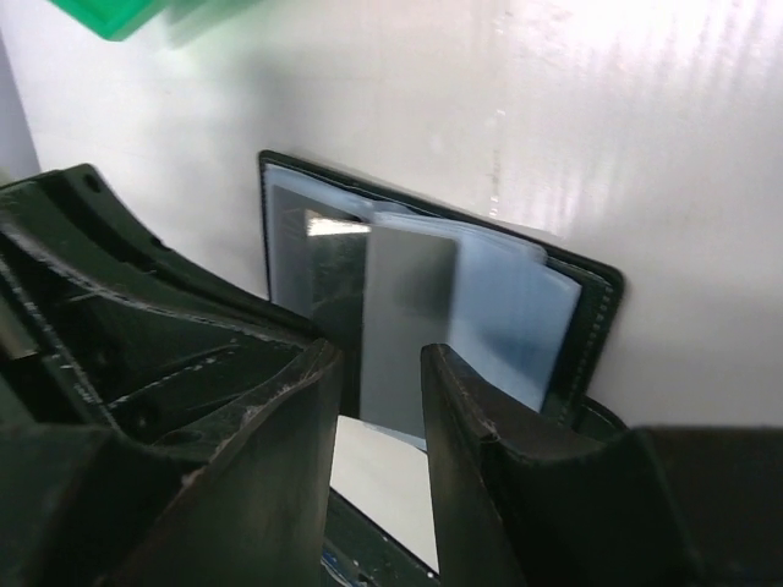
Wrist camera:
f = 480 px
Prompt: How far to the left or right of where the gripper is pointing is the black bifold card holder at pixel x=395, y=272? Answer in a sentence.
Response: Lining my fingers up with the black bifold card holder at pixel x=395, y=272 takes a sideways move of 0.005 m right.

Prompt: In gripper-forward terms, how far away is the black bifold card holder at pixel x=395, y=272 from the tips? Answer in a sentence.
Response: Measured along the approach axis, the fingertips are short of the black bifold card holder at pixel x=395, y=272 by 0.033 m.

